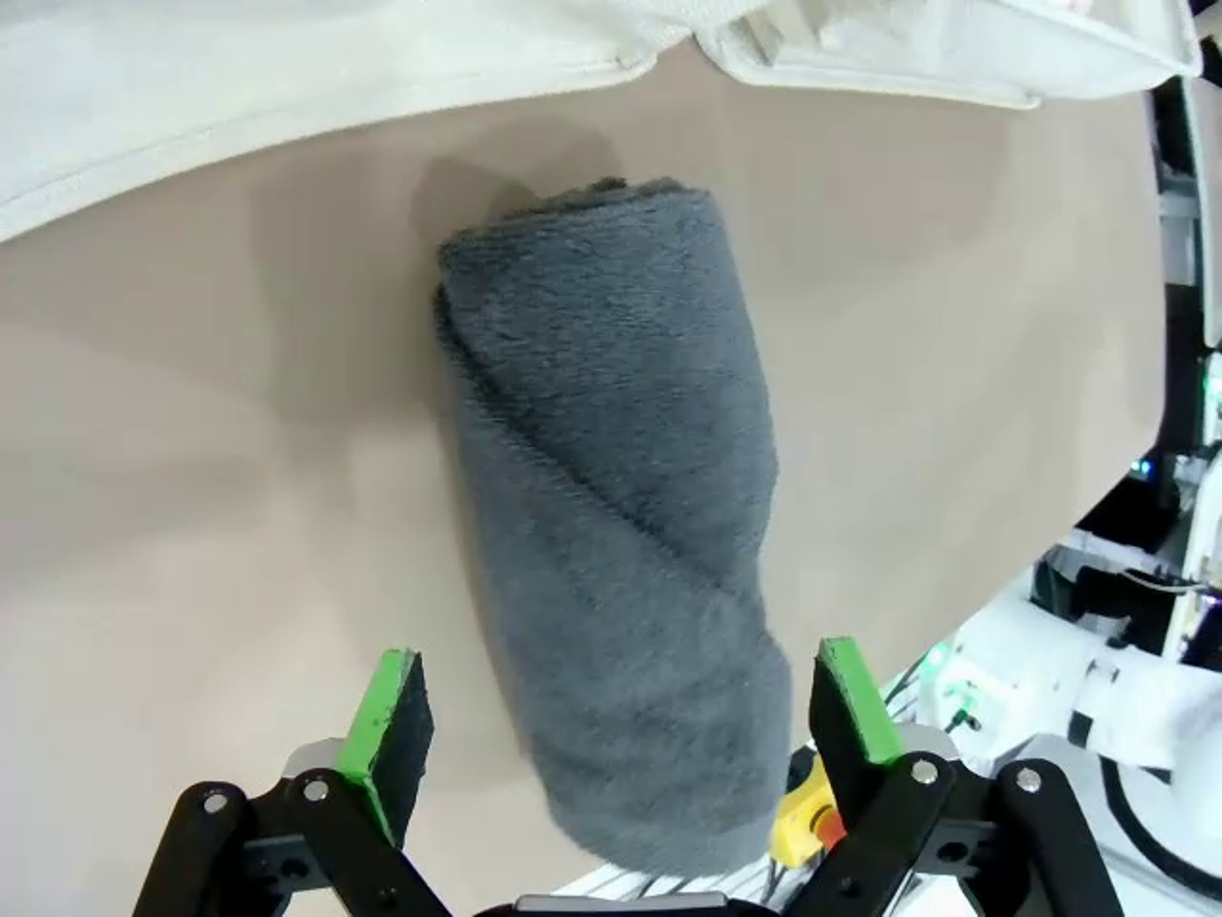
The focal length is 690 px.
Can I get the width of the grey towel? A rough figure will do.
Answer: 8 cm
From this vantage point, how far off is the grey towel? A rough figure will do.
Answer: 16 cm
